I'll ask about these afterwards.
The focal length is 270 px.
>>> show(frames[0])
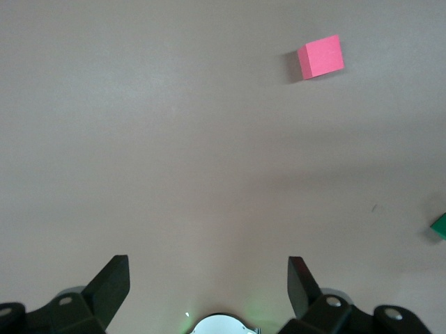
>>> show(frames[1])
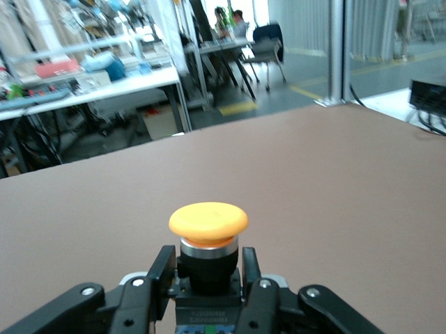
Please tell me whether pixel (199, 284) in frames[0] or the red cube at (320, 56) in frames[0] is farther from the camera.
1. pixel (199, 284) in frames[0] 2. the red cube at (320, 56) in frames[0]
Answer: 1. pixel (199, 284) in frames[0]
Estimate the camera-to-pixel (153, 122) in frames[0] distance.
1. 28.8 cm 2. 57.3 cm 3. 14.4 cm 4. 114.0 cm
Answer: 2. 57.3 cm
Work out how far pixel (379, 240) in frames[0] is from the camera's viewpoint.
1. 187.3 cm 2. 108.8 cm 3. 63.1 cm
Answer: 3. 63.1 cm
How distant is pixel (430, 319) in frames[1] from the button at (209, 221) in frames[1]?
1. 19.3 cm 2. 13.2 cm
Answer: 1. 19.3 cm
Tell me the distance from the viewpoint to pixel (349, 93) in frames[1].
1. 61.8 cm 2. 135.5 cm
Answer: 1. 61.8 cm
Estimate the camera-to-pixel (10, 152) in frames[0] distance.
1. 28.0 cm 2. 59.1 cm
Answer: 2. 59.1 cm
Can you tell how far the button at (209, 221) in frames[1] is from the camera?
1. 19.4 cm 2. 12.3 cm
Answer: 2. 12.3 cm
